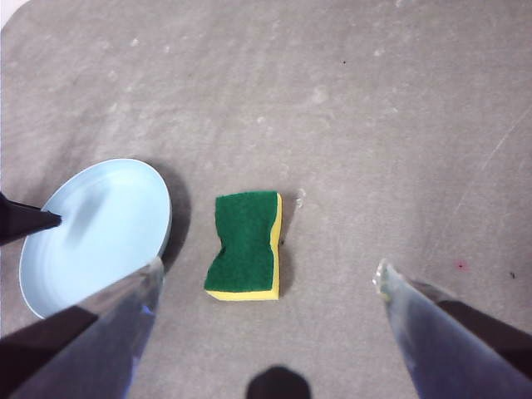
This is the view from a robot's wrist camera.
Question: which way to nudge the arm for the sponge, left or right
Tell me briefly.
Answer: From what I can see, left.

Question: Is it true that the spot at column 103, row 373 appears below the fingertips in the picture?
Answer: Yes.

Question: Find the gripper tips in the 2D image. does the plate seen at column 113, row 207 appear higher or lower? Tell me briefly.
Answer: In the 2D image, the plate seen at column 113, row 207 appears higher than the gripper tips.

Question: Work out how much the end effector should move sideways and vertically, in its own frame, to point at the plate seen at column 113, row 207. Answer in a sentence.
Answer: It's 197mm to the left and 107mm down.

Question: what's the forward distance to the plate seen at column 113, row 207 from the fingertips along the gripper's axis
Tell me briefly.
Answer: 316mm or so.

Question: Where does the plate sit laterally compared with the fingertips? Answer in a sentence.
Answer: That's 197mm to the left.

